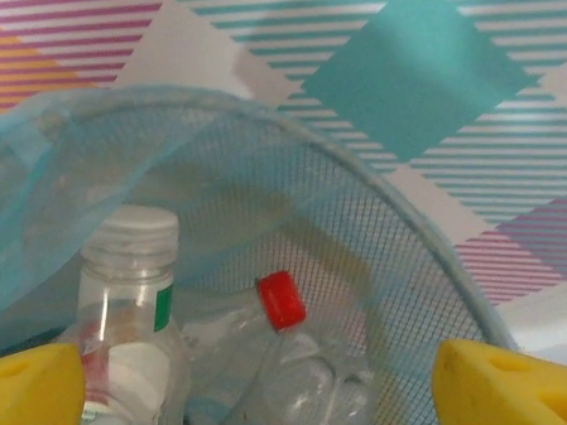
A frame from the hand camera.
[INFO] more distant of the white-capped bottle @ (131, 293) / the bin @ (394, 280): bin
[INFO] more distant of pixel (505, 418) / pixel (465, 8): pixel (465, 8)
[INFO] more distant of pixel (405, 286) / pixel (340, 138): pixel (340, 138)
